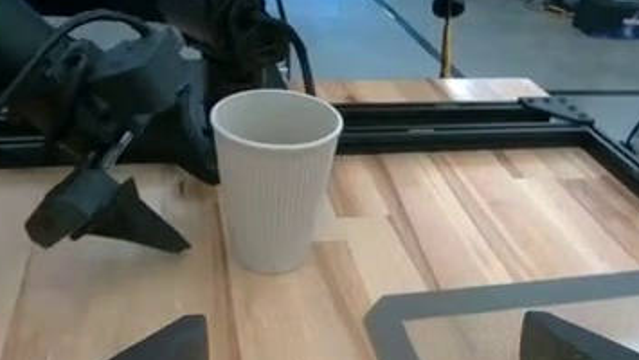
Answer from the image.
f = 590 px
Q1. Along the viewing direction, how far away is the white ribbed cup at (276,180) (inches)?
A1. 14.2

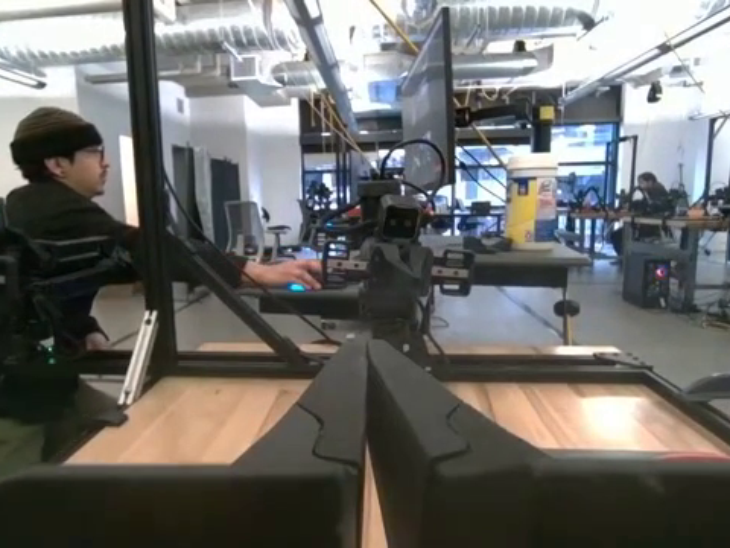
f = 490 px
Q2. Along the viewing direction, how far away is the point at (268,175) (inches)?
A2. 211.6

